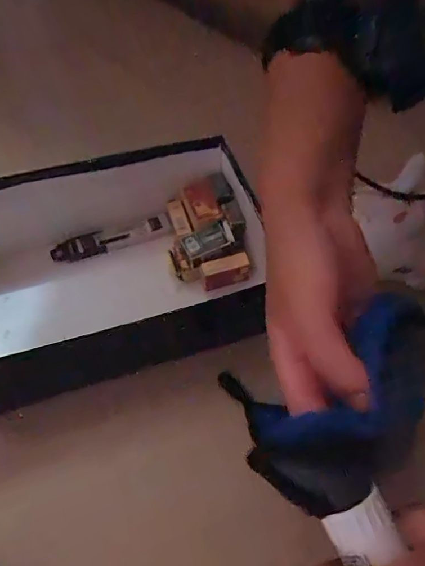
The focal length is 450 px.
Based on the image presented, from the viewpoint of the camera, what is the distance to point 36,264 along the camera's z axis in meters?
0.496

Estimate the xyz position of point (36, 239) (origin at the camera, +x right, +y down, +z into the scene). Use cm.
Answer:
(-17.8, -4.2, 48.6)

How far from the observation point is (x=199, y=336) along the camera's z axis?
369 millimetres

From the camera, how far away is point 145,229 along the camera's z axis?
0.512 m

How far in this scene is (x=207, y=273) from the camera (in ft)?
1.502

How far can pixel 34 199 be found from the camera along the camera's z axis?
463mm

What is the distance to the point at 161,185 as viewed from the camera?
0.493m

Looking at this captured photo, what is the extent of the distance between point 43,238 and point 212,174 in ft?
0.616

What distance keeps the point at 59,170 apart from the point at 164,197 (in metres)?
0.105

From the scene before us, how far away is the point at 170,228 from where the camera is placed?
20.15 inches

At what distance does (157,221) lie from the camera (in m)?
0.513

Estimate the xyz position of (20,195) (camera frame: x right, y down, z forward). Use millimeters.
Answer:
(-180, -80, 456)

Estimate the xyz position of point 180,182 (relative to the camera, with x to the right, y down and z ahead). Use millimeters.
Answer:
(-33, -105, 497)

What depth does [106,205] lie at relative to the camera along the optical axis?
49.0cm
